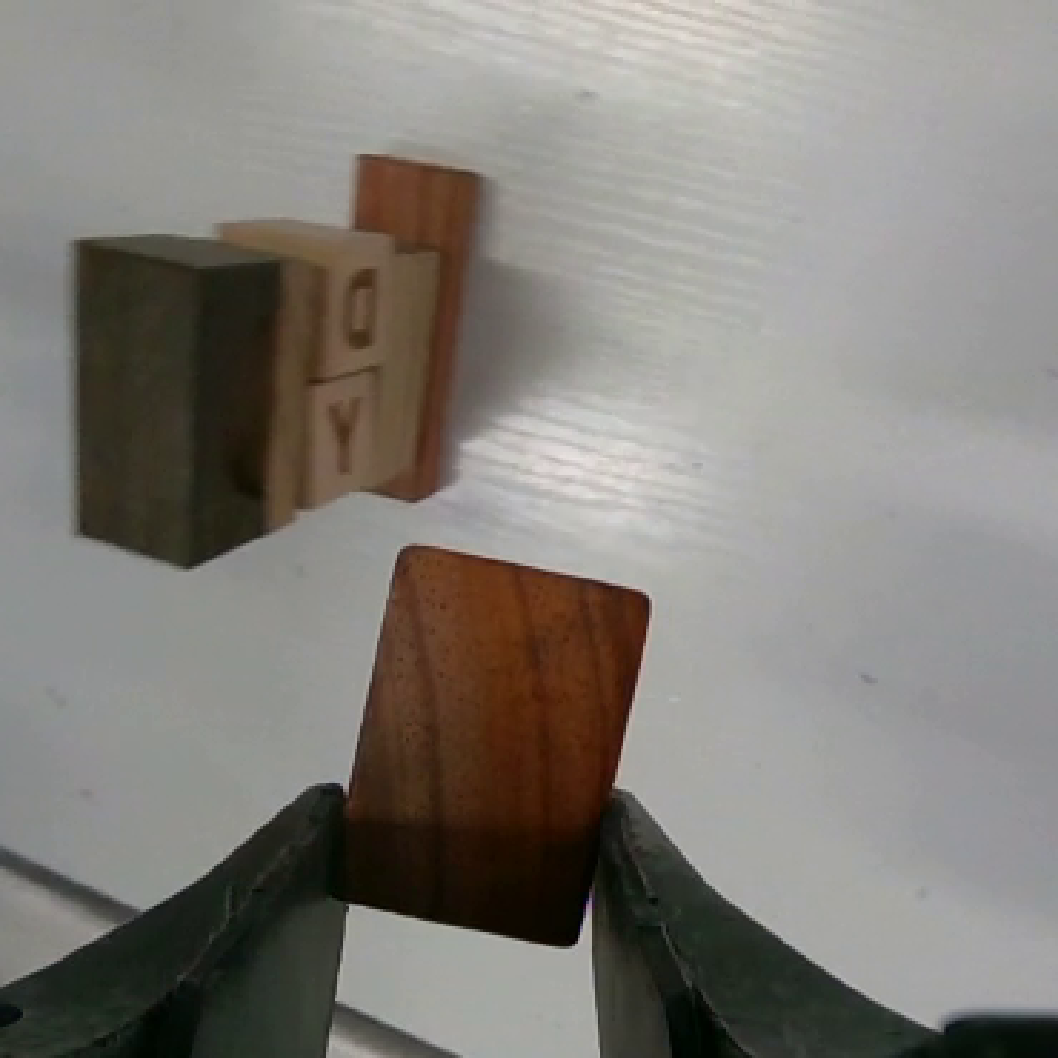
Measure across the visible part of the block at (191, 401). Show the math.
Actual size ~ 3.8 cm
Edge pixels: (75, 401), (270, 401)
Size in the image = 270 - 75 = 195 px
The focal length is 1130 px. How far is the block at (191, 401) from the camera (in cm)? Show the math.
Distance from the camera = focal length * actual size / size in the image = 1130 * 3.8 / 195 = 22.0 cm
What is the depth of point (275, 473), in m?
0.249
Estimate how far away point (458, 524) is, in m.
0.335
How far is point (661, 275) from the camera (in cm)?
28.8
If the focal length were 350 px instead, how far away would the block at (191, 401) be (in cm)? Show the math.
Distance from the camera = focal length * actual size / size in the image = 350 * 3.8 / 195 = 6.8 cm
